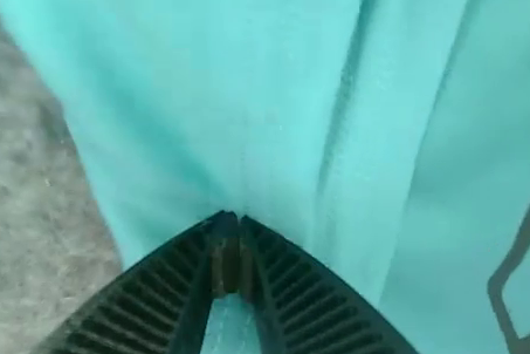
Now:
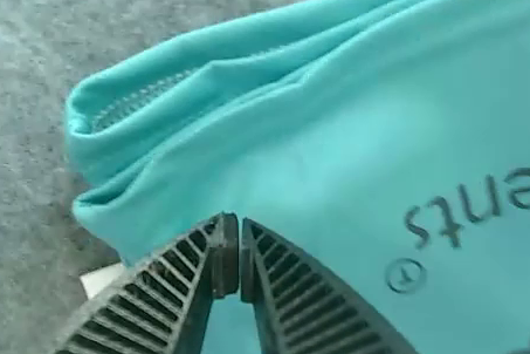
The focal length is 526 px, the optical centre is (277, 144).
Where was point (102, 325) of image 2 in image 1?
on the gripper
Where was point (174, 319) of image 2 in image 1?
on the gripper
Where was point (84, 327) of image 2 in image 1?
on the gripper
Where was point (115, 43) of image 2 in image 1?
out of view
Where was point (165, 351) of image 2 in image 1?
on the gripper
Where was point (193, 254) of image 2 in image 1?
on the gripper
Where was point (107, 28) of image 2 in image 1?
out of view
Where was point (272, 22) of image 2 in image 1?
out of view
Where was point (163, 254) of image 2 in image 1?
on the gripper
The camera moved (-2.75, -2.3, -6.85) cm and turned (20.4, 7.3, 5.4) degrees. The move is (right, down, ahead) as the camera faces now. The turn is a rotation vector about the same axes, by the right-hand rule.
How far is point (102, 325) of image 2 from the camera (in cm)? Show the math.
In image 1: it moves with the camera, so can't triangulate
Depth by eye: about 9.1 cm
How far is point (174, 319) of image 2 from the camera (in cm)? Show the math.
In image 1: it moves with the camera, so can't triangulate
Depth by eye: about 9.7 cm
